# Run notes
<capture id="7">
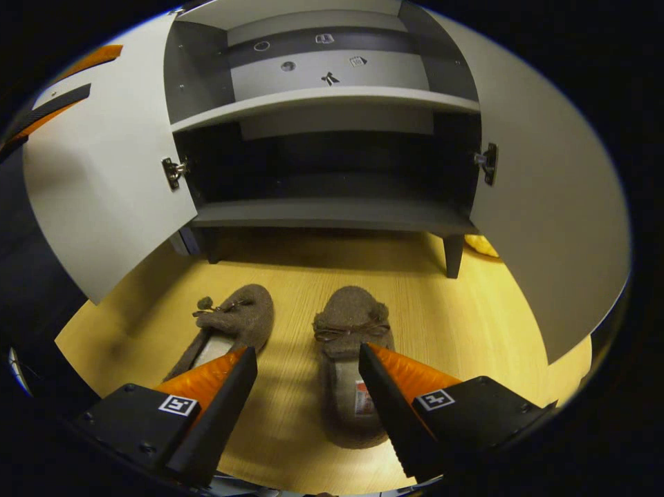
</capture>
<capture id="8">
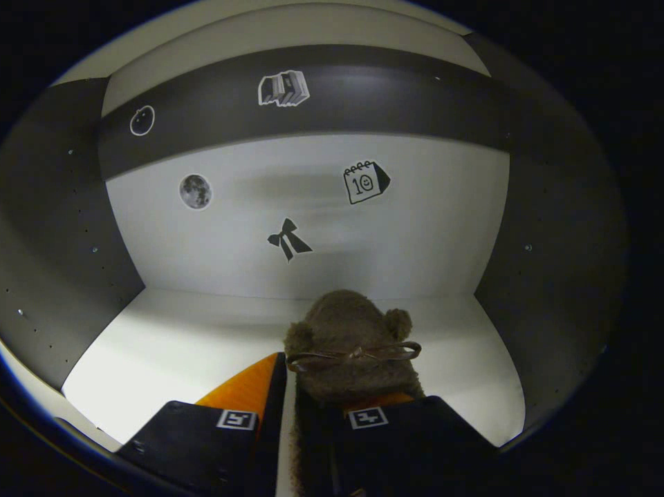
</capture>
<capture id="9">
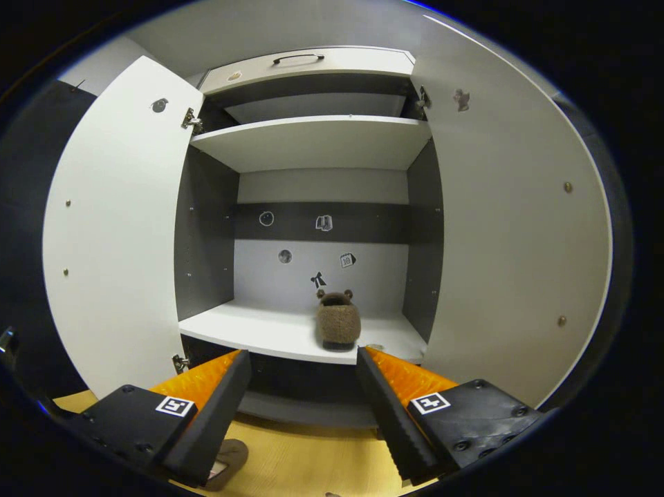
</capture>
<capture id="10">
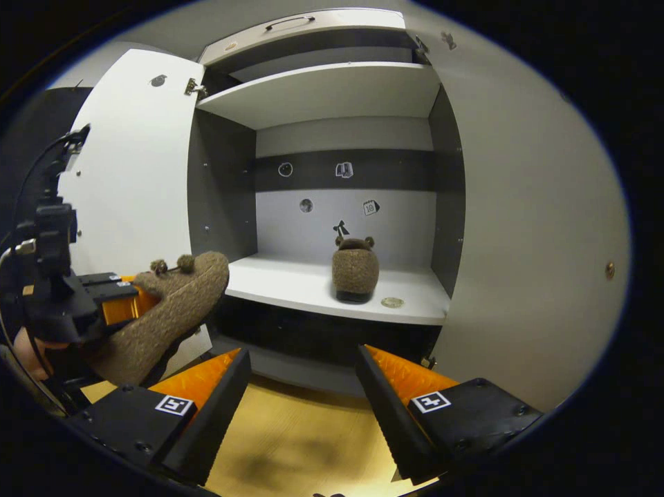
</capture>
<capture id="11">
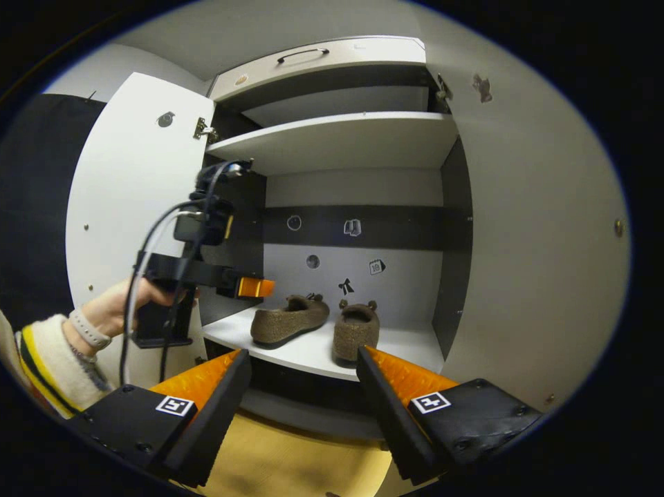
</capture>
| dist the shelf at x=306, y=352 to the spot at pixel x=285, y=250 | 344 mm |
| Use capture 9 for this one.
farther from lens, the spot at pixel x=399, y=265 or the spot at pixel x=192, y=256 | the spot at pixel x=399, y=265 |
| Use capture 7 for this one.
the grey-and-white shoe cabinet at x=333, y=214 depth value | 315 mm |
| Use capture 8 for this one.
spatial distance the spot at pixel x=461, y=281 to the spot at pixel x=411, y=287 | 70 mm |
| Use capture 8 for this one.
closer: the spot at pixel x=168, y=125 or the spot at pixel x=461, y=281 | the spot at pixel x=168, y=125 |
